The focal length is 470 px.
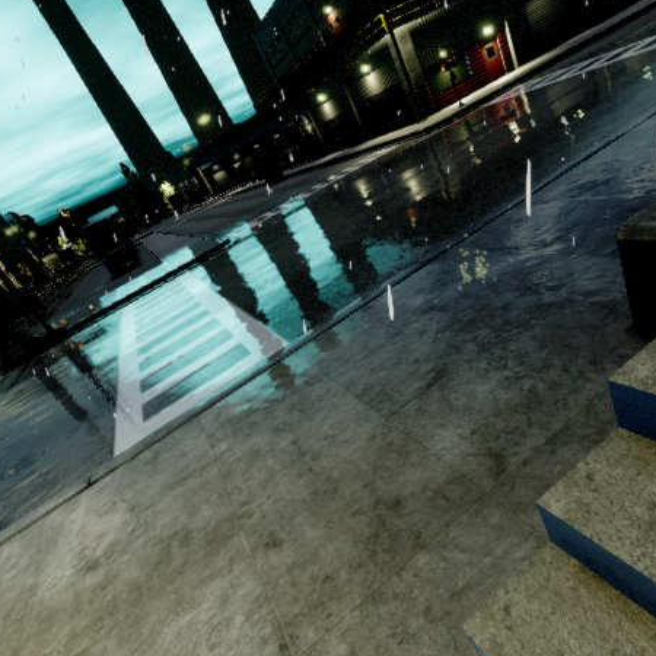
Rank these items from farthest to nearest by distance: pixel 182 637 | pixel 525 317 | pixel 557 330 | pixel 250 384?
1. pixel 250 384
2. pixel 525 317
3. pixel 557 330
4. pixel 182 637

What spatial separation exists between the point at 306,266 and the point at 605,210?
22.8 ft

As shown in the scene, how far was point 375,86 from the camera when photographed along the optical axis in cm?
3201

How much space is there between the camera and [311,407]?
15.0ft

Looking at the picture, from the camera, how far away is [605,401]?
2.76 metres

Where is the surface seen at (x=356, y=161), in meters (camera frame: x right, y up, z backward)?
(1.87, 9.95, -28.95)

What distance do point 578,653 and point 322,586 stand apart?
5.14 ft

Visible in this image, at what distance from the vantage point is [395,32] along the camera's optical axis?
2743 cm

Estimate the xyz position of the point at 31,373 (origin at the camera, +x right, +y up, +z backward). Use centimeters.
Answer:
(-927, -153, -1591)

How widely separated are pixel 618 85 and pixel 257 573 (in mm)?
15206

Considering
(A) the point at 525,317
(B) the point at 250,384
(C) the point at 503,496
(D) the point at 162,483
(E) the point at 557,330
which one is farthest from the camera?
(B) the point at 250,384

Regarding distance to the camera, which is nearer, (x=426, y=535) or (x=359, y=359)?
(x=426, y=535)

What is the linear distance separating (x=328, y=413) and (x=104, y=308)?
58.2ft

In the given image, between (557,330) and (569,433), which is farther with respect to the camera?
(557,330)

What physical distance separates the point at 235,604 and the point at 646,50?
20284mm

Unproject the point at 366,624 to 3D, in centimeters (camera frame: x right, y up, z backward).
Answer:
(20, -153, -228)

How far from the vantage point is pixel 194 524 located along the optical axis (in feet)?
12.5

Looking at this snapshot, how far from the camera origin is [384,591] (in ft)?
7.86

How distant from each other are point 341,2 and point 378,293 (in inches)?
1846

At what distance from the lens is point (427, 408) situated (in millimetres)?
3617

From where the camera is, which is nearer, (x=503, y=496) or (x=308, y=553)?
(x=503, y=496)

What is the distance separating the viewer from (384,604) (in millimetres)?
2328

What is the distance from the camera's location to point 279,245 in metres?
15.4
